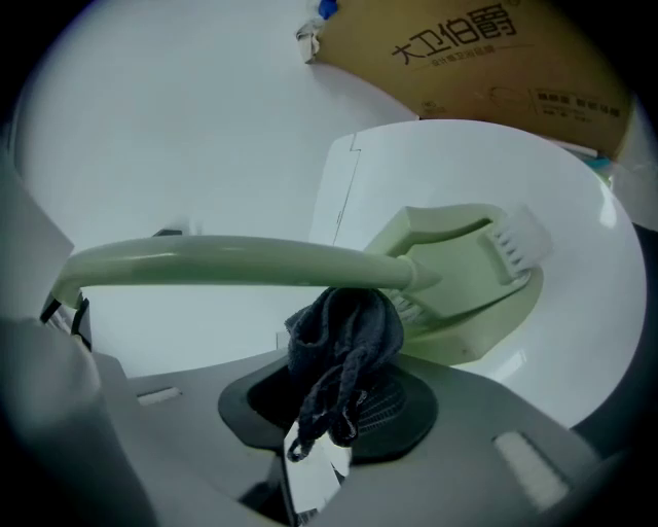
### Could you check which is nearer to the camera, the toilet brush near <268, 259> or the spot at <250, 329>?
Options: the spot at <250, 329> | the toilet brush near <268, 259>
the toilet brush near <268, 259>

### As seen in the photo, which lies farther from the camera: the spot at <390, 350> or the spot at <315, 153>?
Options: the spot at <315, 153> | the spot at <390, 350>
the spot at <315, 153>

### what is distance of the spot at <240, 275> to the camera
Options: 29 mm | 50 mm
50 mm

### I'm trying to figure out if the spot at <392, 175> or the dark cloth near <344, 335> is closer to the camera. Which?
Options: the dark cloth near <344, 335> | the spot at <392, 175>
the dark cloth near <344, 335>

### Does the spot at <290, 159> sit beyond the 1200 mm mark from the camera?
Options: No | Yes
No

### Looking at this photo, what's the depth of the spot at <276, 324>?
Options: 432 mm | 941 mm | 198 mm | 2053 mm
941 mm

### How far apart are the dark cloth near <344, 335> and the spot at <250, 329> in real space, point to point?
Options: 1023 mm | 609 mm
1023 mm

